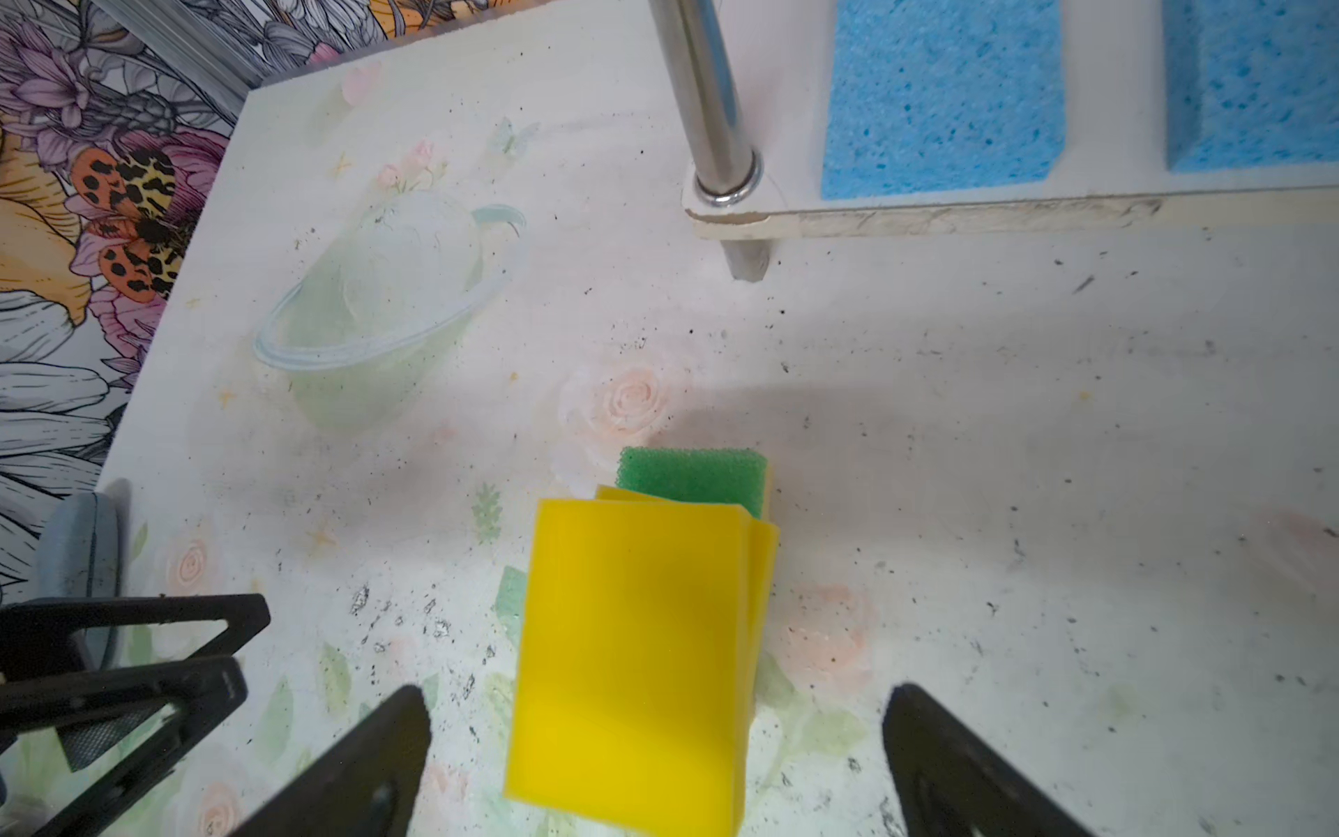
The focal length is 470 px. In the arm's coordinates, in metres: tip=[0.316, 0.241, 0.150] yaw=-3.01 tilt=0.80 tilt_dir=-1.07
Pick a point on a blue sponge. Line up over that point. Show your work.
Blue sponge: at (946, 111)
Spot straight below the gripper: (702, 674)
Gap right in the picture ≈ 0.090 m
Gap up in the picture ≈ 0.175 m
Picture right, in the arm's axes = (cos(yaw), sin(yaw)) = (cos(-3.01), sin(-3.01)) = (-0.991, -0.131)
Picture up, in the arm's axes = (-sin(yaw), cos(yaw)) = (0.131, -0.991)
Move = gap right × picture right + gap up × picture up = 0.090 × (-0.991, -0.131) + 0.175 × (0.131, -0.991) = (-0.066, -0.185) m
Goal = tip + move = (0.316, 0.241) + (-0.066, -0.185) = (0.250, 0.056) m
Distance to move = √((-0.066)² + (-0.185)²) = 0.196 m
Lined up before the move (within 0.02 m)? 0.196 ≥ 0.02, so no
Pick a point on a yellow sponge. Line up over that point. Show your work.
Yellow sponge: at (634, 672)
Spot straight below the gripper: (702, 674)
Gap right in the picture ≈ -0.020 m
Gap up in the picture ≈ 0.000 m
Picture right, in the arm's axes = (cos(yaw), sin(yaw)) = (cos(-3.01), sin(-3.01)) = (-0.991, -0.131)
Picture up, in the arm's axes = (-sin(yaw), cos(yaw)) = (0.131, -0.991)
Move = gap right × picture right + gap up × picture up = -0.020 × (-0.991, -0.131) + 0.000 × (0.131, -0.991) = (0.020, 0.003) m
Goal = tip + move = (0.316, 0.241) + (0.020, 0.003) = (0.336, 0.244) m
Distance to move = √(0.020² + 0.003²) = 0.02022 m
Lined up before the move (within 0.02 m)? 0.02022 ≥ 0.02, so no
